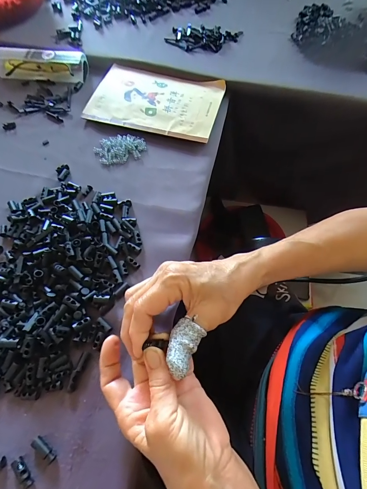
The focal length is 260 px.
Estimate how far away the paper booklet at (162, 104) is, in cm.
43.4
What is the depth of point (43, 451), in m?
0.23
